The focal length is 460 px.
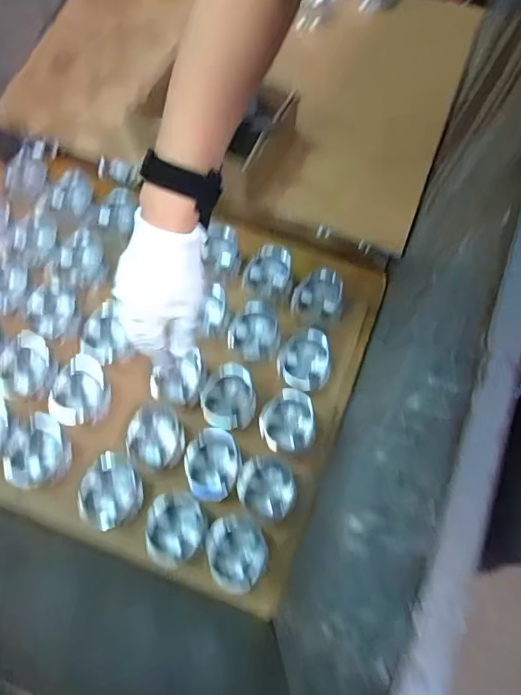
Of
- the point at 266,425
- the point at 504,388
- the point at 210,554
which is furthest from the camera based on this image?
the point at 266,425

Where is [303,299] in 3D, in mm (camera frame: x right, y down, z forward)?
(62, -68, 663)

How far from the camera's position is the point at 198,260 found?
1.296 ft

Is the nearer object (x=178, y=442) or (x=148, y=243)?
(x=148, y=243)

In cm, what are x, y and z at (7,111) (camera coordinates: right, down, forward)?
(-38.3, -35.6, 69.7)

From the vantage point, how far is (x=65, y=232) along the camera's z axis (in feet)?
2.305

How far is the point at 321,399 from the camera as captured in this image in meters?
0.643

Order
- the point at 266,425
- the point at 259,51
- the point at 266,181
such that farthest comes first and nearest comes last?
the point at 266,181, the point at 266,425, the point at 259,51

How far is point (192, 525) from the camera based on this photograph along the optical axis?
0.571 metres

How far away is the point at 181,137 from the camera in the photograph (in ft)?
1.113

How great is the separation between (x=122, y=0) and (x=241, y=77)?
664mm

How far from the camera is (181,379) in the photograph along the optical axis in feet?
2.054

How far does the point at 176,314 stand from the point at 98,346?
0.265 metres

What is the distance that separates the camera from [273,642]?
1.427 ft

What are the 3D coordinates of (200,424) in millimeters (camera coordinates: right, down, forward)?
(-81, 105, 622)

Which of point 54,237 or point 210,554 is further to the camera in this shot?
point 54,237

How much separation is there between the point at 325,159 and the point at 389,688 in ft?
2.228

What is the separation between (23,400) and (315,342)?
1.329 feet

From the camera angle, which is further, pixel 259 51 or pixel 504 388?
pixel 259 51

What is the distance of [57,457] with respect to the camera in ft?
1.920

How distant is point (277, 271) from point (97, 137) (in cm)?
35.8

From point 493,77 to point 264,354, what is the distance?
0.421 metres

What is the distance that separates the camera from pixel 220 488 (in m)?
0.571
